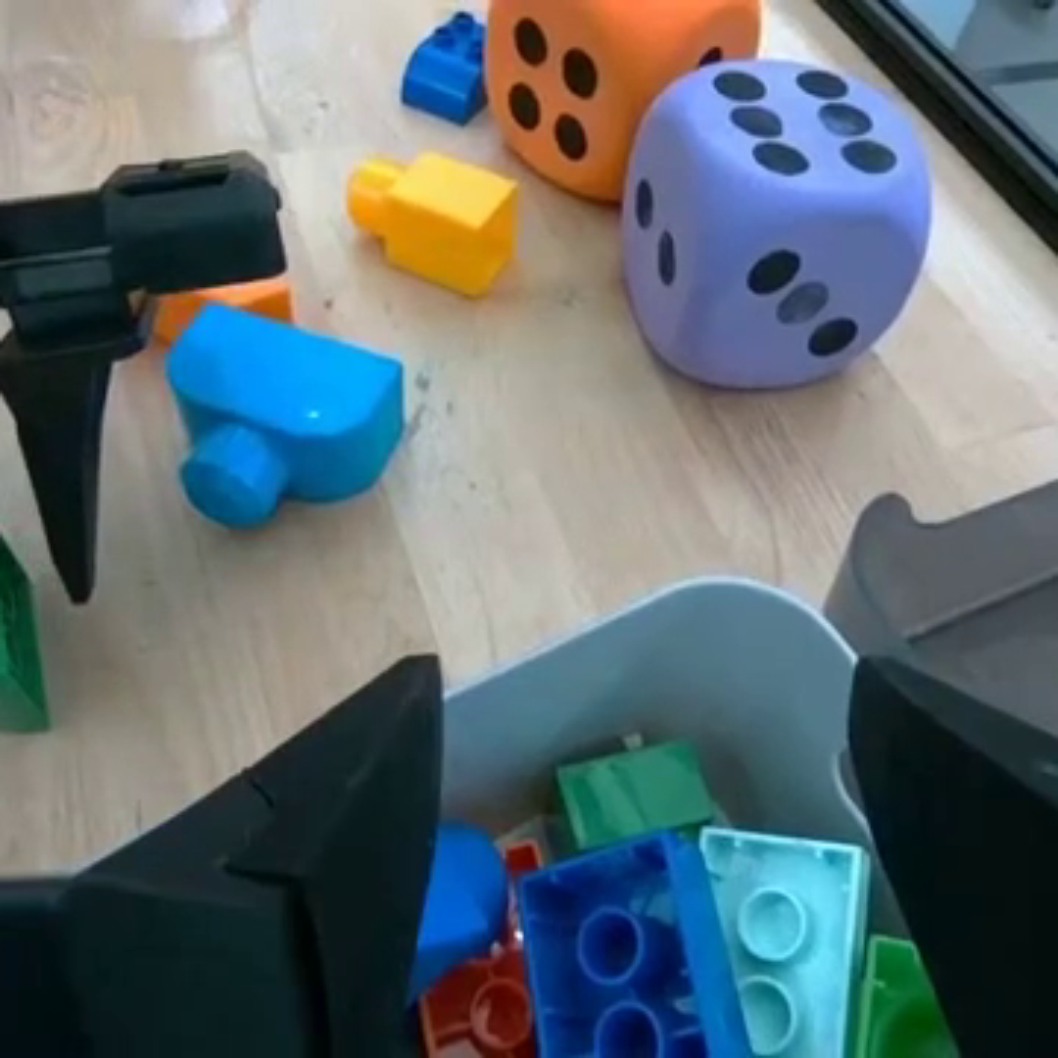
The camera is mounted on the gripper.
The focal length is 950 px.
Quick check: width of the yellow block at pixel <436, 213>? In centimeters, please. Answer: Best guess: 4.2 cm.
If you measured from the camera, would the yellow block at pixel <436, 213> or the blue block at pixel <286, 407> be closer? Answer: I'd say the blue block.
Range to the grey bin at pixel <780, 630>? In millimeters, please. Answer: Roughly 192 mm from the viewpoint.
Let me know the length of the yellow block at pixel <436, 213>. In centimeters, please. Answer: I make the yellow block at pixel <436, 213> about 6.1 cm.
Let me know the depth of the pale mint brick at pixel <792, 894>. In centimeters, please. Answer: Around 17.4 cm.
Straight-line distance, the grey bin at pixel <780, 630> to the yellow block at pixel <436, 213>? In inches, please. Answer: Somewhere around 7.8 in.
